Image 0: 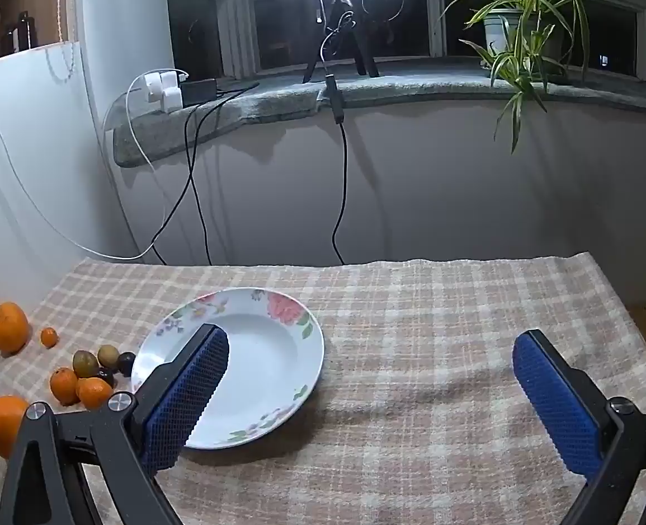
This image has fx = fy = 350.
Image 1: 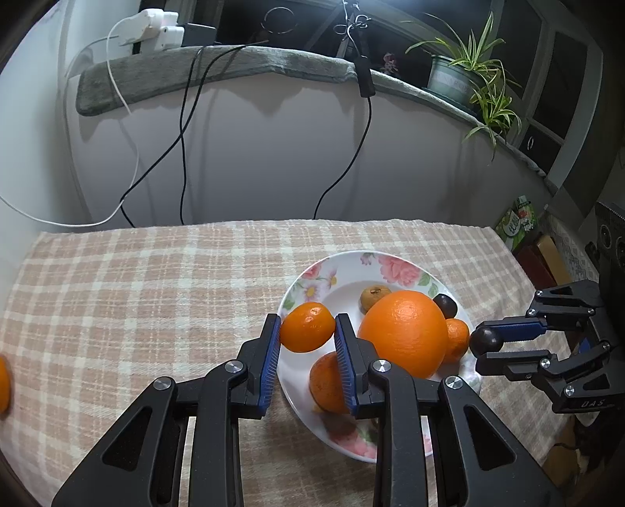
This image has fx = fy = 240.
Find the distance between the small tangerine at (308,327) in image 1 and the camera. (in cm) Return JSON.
{"answer_cm": 10.8}
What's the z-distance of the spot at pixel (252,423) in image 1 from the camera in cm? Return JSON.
{"answer_cm": 13.0}
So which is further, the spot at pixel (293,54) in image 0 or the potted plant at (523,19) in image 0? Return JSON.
{"answer": "spot at pixel (293,54) in image 0"}
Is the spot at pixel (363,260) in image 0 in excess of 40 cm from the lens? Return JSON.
{"answer": true}
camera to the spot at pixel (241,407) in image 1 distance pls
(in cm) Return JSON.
{"answer_cm": 6.5}
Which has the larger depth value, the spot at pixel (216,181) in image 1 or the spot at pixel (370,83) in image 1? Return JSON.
{"answer": "spot at pixel (216,181) in image 1"}
